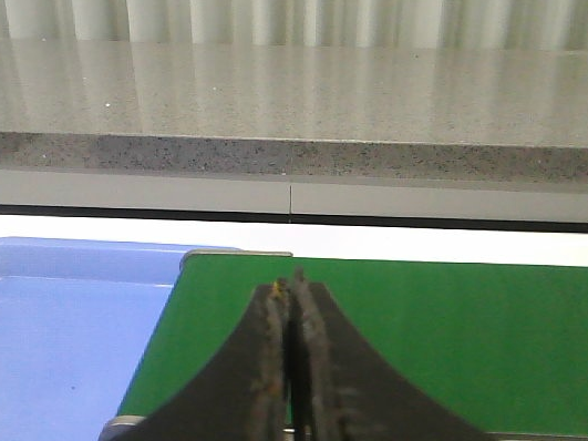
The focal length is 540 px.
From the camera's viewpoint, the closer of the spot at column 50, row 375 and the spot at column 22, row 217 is the spot at column 50, row 375.
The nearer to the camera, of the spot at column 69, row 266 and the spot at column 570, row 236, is the spot at column 69, row 266.
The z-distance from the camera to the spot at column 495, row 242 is 0.543 m.
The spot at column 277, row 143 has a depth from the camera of 0.533 m.
